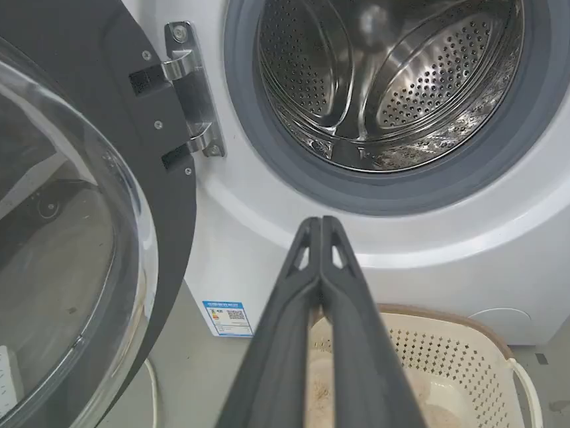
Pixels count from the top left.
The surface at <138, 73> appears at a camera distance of 30.9 cm.
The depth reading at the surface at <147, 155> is 32.8 cm.
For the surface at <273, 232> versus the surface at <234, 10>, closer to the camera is the surface at <234, 10>.
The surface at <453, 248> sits 42.7 cm from the camera.
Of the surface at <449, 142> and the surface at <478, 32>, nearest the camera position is the surface at <478, 32>.
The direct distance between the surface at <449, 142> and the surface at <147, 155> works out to 36.6 cm.
